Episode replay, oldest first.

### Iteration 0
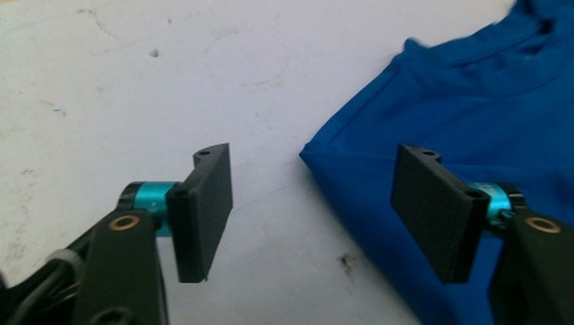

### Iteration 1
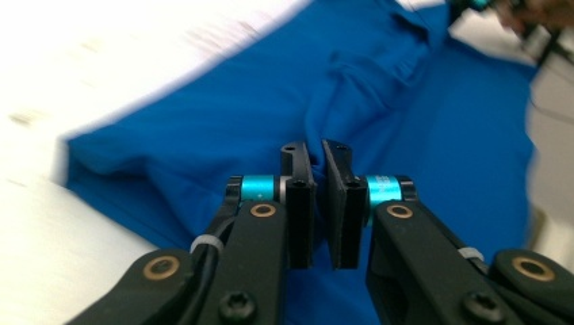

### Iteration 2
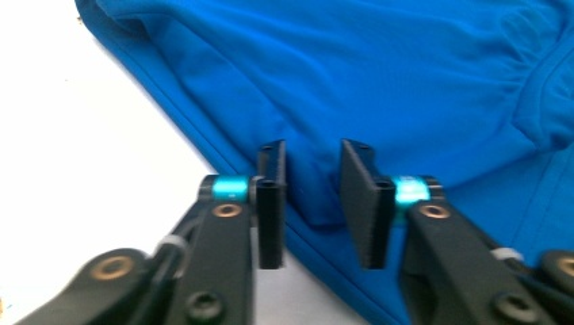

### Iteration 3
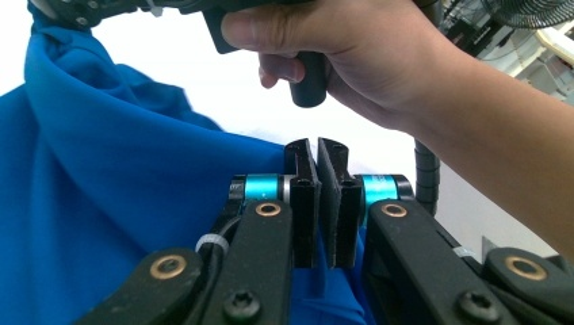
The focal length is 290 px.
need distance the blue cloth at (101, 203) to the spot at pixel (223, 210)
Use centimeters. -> 10.3
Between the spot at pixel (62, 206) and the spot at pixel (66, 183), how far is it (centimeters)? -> 1.4
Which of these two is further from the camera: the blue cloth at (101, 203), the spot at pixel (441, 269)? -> blue cloth at (101, 203)
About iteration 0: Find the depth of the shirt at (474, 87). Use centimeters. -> 16.7
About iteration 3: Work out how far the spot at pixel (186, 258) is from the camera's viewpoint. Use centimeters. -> 6.1
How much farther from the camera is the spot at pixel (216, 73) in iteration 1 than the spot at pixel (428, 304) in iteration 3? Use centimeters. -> 15.3
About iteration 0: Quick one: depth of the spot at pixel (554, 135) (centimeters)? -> 15.4
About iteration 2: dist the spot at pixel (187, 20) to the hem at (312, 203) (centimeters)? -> 9.4
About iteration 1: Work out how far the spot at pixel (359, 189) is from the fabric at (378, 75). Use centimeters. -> 16.1
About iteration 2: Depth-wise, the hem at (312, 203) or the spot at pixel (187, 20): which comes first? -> hem at (312, 203)
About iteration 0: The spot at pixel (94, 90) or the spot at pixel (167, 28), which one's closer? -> spot at pixel (94, 90)
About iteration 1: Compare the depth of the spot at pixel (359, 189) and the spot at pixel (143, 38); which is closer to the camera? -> spot at pixel (359, 189)
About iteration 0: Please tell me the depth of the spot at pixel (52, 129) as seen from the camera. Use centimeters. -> 14.1
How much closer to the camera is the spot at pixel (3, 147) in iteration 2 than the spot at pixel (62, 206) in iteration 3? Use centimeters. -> 3.0
